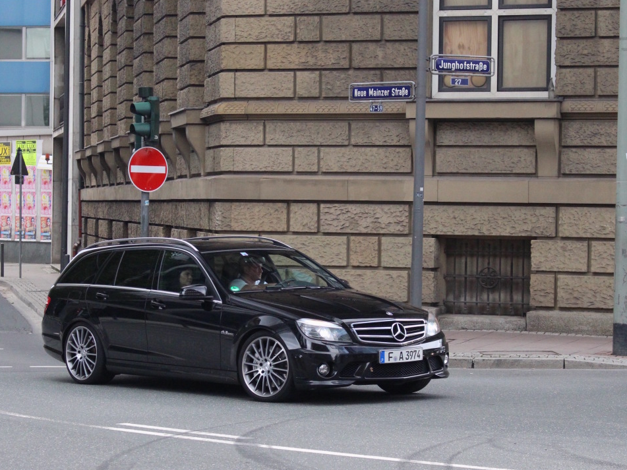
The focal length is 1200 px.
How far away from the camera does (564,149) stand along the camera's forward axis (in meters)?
16.4

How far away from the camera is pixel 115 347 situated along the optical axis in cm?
1151

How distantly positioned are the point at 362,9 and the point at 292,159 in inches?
92.8

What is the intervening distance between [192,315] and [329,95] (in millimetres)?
7260

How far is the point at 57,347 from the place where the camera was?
12.3 m

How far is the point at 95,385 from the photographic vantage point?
1181cm

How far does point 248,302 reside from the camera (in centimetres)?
1025

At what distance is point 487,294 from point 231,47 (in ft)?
16.9

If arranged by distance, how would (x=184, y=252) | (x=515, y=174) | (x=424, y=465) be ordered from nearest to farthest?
(x=424, y=465) < (x=184, y=252) < (x=515, y=174)

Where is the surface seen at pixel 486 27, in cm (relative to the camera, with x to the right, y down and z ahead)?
(246, -296, 1713)

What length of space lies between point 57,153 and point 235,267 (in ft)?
94.2

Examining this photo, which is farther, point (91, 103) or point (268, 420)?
point (91, 103)

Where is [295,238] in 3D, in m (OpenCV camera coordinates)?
(-0.27, 0.06, 17.34)

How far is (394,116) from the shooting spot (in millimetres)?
17021

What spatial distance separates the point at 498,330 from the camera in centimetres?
1664

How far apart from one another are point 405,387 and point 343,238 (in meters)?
6.52

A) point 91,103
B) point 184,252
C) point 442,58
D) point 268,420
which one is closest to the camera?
point 268,420

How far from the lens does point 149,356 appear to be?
11.1 meters

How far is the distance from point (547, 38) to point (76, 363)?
845 cm

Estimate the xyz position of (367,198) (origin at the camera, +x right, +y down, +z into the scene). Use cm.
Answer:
(77, -52, 1706)

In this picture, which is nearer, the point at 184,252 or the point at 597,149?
the point at 184,252

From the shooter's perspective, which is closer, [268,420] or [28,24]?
[268,420]

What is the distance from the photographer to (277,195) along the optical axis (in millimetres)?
17360
